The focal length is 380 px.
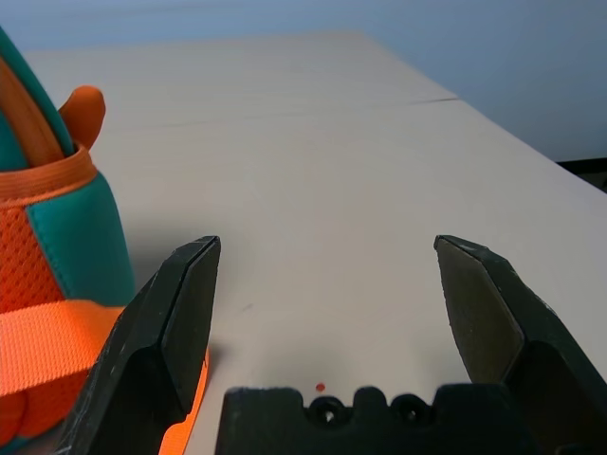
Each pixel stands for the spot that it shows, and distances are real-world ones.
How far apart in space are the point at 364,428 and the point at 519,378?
0.044 meters

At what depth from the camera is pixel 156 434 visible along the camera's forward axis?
0.262 ft

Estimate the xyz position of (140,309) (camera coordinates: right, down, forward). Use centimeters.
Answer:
(-3.4, 1.8, 8.1)

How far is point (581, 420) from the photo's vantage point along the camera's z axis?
0.218ft

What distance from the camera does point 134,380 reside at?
7.1 centimetres

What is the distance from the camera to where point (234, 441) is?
57 mm

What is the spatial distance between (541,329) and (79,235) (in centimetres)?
16.1

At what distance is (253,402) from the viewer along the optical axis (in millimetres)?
62

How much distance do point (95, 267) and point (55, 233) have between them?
25 mm

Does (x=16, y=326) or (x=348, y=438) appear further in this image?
(x=16, y=326)

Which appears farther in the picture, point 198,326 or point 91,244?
point 91,244

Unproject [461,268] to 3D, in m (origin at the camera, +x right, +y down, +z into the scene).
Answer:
(0.048, 0.012, 0.108)

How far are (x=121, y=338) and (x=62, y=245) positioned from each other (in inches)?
3.71

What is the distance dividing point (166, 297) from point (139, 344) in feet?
0.047

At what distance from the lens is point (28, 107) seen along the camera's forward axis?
5.41 inches

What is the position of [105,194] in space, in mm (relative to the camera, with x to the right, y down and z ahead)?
(-86, -15, 166)

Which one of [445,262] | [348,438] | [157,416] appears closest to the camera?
[348,438]

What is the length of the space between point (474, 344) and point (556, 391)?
26 mm

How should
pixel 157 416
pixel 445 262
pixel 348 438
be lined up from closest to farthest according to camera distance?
pixel 348 438, pixel 157 416, pixel 445 262

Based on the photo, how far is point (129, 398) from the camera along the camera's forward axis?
0.069 meters

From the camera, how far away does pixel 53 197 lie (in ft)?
0.469

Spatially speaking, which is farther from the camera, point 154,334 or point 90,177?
point 90,177

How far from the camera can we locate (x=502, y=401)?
0.061 metres
